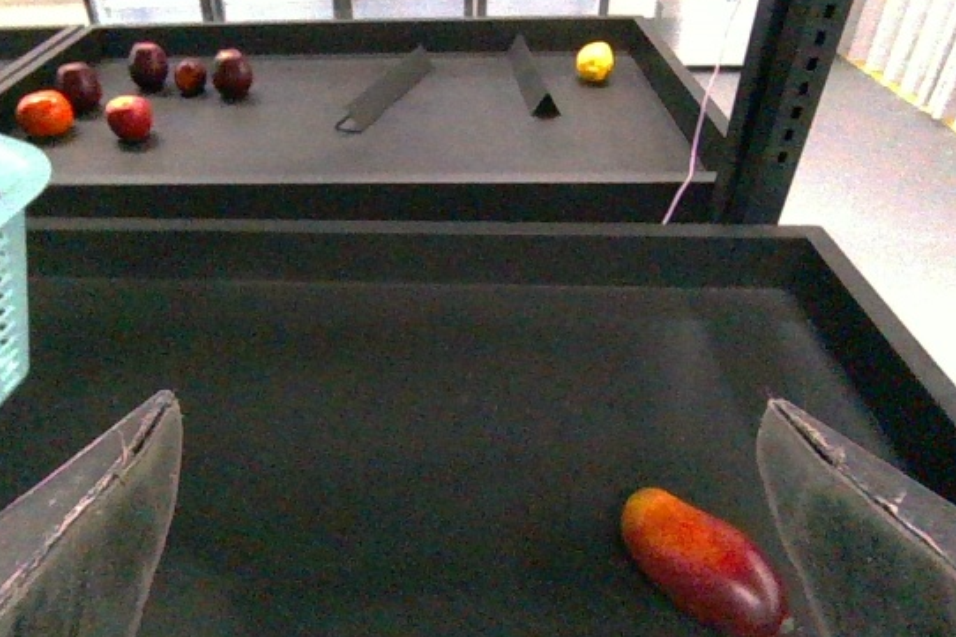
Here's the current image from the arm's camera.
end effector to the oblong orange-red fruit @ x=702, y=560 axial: 23.1 cm
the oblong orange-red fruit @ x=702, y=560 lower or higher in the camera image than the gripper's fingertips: lower
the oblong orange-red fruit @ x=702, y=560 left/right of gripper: right
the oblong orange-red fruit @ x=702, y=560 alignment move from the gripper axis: right 18.7 cm, down 33.6 cm
